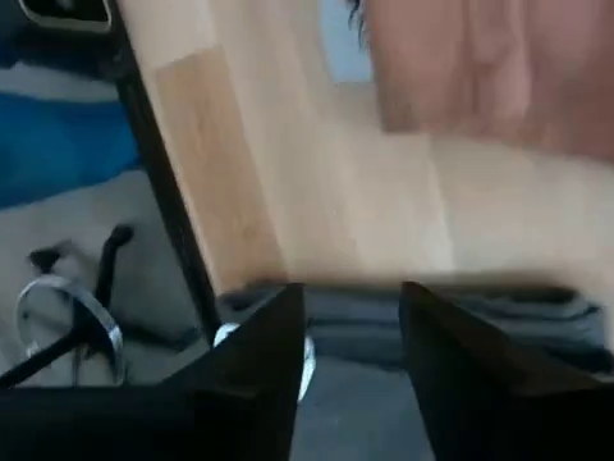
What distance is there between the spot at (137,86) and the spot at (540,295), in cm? About 22.5 cm.
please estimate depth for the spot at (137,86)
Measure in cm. Approximately 22.5 cm.
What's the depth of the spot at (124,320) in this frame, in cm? It's about 145.6 cm away.
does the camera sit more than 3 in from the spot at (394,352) Yes.
